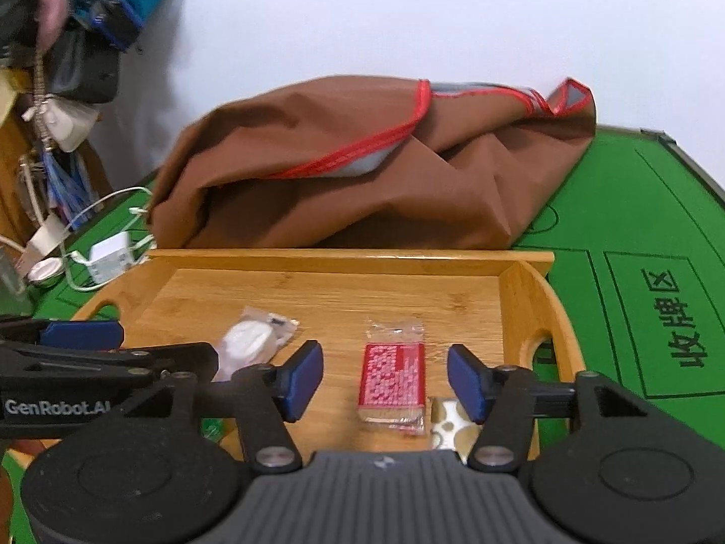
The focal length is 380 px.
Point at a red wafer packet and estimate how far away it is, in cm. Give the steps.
Pixel: (393, 378)
Endpoints: (361, 375), (425, 378)
Size in pixels = √((425 − 361)² + (378 − 375)²) = 64 px
Physical size ≈ 3.7 cm
Depth = focal length × physical size ÷ size in pixels = 380 × 3.7 ÷ 64 = 22.0 cm
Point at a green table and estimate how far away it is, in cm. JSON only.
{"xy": [666, 219], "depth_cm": 33.2}
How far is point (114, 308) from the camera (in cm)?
30.1
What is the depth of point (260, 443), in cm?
6.1
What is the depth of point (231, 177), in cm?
26.6
